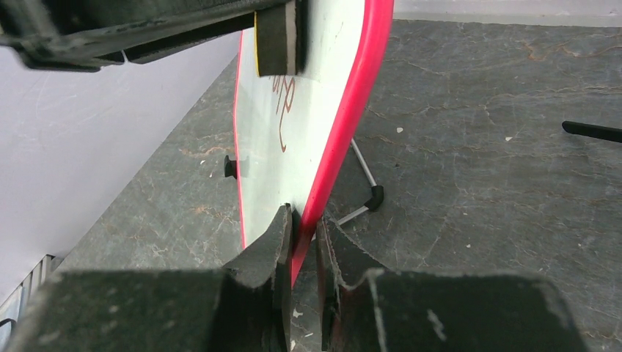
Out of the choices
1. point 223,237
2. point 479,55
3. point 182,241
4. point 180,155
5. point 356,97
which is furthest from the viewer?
point 180,155

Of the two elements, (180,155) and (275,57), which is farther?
(180,155)

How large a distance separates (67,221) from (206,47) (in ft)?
1.58

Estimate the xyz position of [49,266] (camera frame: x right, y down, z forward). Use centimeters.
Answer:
(-53.9, 18.5, 65.1)

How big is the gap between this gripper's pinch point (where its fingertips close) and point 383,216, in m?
0.15

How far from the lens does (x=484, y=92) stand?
0.953 ft

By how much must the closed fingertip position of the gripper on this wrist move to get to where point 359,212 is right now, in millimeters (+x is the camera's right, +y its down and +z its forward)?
(49, 16, 149)

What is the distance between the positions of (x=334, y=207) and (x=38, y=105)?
23.44 inches

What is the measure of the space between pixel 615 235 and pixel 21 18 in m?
0.30

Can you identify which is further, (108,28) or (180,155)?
(180,155)

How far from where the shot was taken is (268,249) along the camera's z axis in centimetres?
9.4

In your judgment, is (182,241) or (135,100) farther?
(135,100)

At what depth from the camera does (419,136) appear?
305 millimetres

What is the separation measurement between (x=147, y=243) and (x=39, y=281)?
0.34m

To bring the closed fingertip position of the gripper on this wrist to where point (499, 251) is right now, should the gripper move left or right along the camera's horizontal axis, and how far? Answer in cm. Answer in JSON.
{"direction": "right", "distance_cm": 13.4}

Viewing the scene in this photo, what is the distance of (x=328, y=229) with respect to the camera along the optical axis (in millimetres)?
113

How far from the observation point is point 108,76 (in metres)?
0.61

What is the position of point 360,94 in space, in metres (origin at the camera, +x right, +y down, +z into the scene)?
(0.015, -0.024, 0.091)

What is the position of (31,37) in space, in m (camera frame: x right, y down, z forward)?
(-0.081, -0.041, 0.092)

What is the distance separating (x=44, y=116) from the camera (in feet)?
1.91

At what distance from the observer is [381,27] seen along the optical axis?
0.08 m

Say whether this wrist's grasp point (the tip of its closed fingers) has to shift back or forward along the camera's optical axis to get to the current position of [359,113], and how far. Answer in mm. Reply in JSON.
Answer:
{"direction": "back", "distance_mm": 54}

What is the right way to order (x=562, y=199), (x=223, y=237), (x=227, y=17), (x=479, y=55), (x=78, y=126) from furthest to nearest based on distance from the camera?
(x=78, y=126), (x=223, y=237), (x=479, y=55), (x=562, y=199), (x=227, y=17)

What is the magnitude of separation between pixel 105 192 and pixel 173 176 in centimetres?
26.9

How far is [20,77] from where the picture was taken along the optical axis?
542 millimetres

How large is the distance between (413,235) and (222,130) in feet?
1.22

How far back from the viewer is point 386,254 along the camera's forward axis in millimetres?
264
